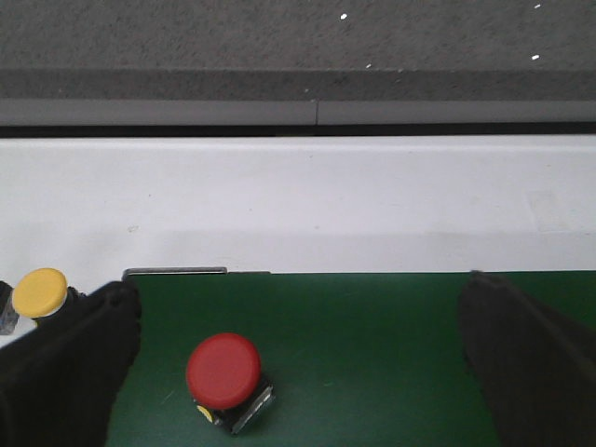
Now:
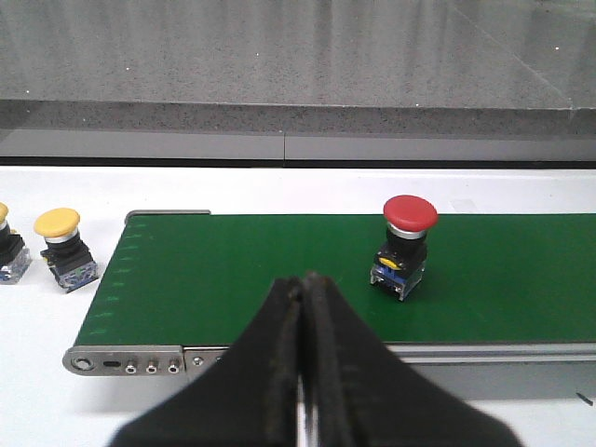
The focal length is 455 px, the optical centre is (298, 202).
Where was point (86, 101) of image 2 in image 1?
[57, 71]
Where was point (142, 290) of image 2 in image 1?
[149, 411]
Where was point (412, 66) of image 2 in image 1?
out of view
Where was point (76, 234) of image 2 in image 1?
[66, 298]
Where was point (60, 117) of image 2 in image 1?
[30, 88]
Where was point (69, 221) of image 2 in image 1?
[53, 294]
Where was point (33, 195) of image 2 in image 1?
[18, 188]
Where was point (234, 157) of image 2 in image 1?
[254, 125]
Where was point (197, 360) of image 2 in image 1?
out of view
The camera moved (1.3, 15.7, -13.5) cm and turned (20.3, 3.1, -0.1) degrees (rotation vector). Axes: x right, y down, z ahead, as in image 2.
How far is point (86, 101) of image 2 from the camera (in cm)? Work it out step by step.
Match in image 1: (57, 71)
Lens distortion: small
Without the rotation = (57, 71) rotated by (-20.3, -3.1, 0.1) degrees = (34, 234)
Disparity in y = 234 - 101 = 133 px
Pixels from centre = 234 - 202 = 32 px
Depth = (focal length × move down - pixels from centre × move ahead) / disparity = (455 × 15.7 - 32 × (-13.5)) / 133 = (7143.5 - (-432)) / 133 = 7575.5 / 133 = 57.0 cm
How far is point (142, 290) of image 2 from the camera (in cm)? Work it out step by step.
Match in image 1: (149, 411)
Lens distortion: small
Without the rotation = (149, 411) rotated by (-20.3, -3.1, 0.1) degrees = (72, 665)
Disparity in y = 665 - 290 = 375 px
Pixels from centre = 665 - 202 = 463 px
Depth = (focal length × move down - pixels from centre × move ahead) / disparity = (455 × 15.7 - 463 × (-13.5)) / 375 = (7143.5 - (-6250.5)) / 375 = 13394 / 375 = 35.7 cm
